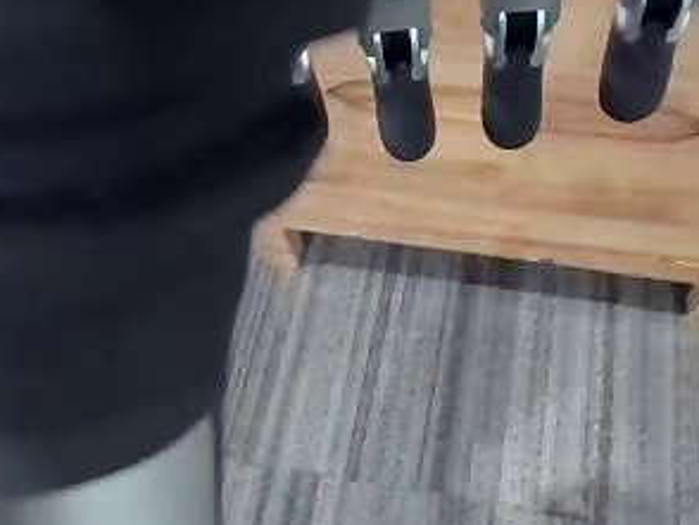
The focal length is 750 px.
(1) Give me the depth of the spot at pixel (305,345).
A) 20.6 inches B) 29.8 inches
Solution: B) 29.8 inches
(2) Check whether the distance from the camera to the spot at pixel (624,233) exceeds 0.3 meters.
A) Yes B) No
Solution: A) Yes
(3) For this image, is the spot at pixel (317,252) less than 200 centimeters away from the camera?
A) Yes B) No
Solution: A) Yes
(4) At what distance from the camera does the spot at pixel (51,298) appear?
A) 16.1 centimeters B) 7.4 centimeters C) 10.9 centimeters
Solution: B) 7.4 centimeters
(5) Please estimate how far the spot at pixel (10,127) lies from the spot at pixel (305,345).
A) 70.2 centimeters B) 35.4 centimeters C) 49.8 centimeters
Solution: A) 70.2 centimeters
